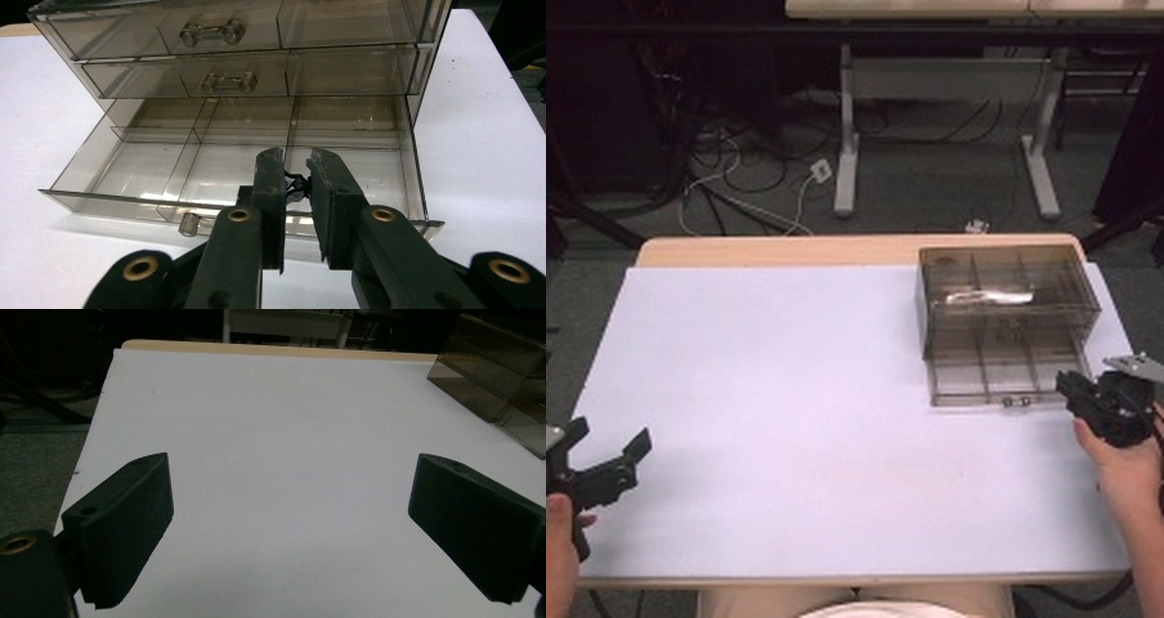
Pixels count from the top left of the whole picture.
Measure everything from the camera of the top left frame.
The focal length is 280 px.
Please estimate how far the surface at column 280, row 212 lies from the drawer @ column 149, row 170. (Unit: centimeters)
It's about 16.6 cm.
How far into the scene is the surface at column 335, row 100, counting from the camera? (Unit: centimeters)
I'd estimate 23.0 cm.
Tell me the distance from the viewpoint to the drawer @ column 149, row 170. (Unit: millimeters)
Approximately 212 mm.
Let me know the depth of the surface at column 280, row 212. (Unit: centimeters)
I'd estimate 7.6 cm.
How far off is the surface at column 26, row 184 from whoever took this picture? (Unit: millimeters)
The camera is 223 mm from the surface at column 26, row 184.
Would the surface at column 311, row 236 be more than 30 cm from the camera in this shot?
Nope.
